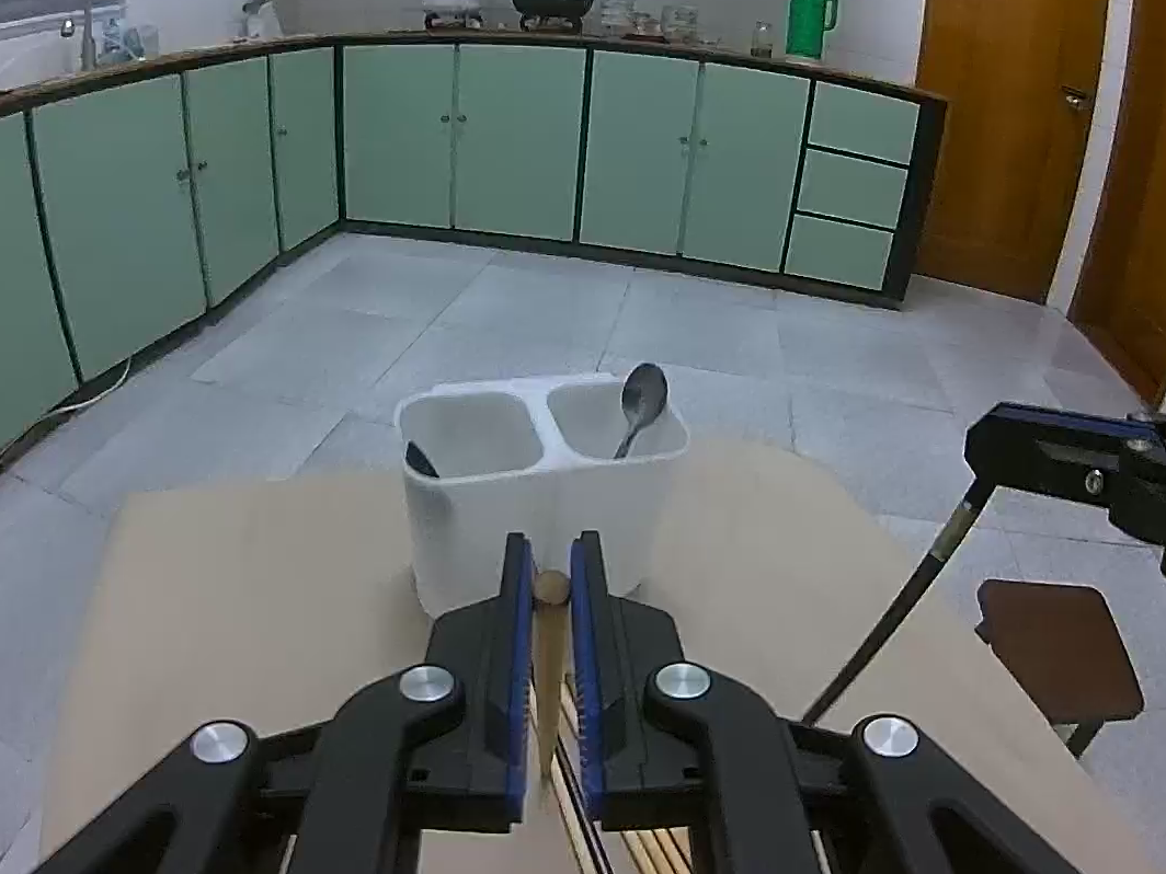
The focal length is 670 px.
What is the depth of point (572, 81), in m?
2.061
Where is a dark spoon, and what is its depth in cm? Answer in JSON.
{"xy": [421, 458], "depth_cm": 31.8}
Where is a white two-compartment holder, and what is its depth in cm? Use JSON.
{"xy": [539, 510], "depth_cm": 33.4}
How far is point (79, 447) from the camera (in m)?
1.245
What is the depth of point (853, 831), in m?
0.057
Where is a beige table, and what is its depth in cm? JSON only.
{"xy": [243, 620], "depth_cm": 35.6}
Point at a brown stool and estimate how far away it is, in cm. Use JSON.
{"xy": [1060, 647], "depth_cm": 64.2}
